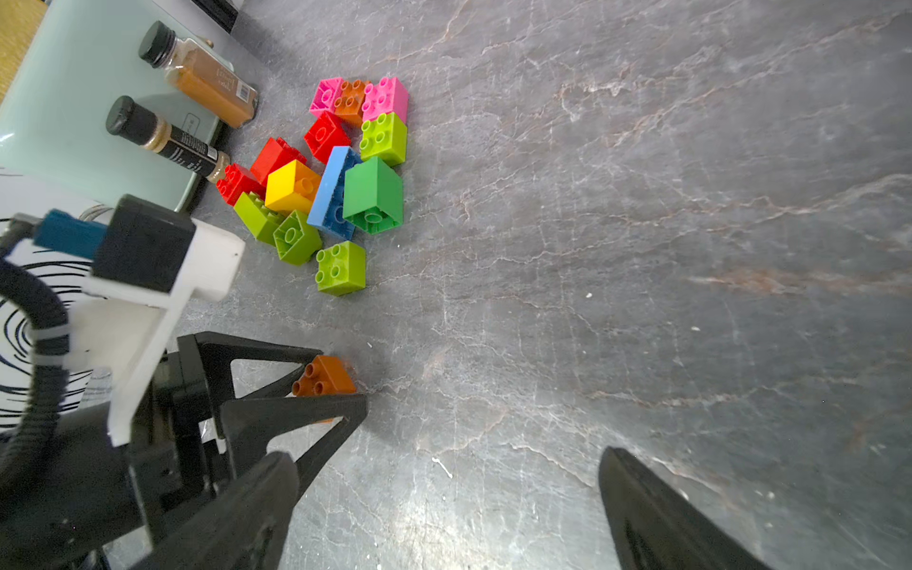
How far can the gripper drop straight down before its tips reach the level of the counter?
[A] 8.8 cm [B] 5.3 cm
A

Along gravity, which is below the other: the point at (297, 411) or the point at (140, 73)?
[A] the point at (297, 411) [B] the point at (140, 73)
A

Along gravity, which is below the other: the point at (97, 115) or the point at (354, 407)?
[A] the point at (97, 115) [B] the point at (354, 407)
B

